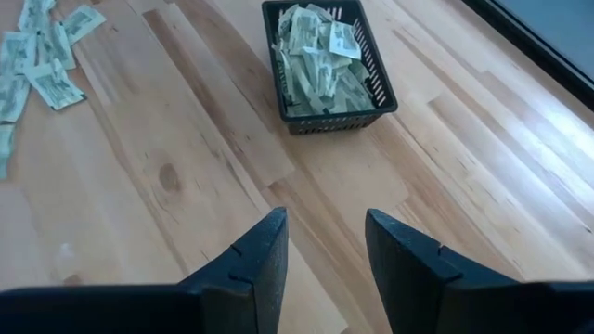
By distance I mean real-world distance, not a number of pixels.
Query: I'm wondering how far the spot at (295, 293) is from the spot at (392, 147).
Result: Approximately 18.1 cm
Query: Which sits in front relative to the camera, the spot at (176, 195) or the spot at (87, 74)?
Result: The spot at (176, 195)
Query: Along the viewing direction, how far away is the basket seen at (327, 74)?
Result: Approximately 29.1 cm
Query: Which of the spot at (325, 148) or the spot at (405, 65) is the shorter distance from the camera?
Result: The spot at (325, 148)
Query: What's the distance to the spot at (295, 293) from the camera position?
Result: Approximately 26.0 cm
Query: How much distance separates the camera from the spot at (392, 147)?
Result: Approximately 32.9 cm
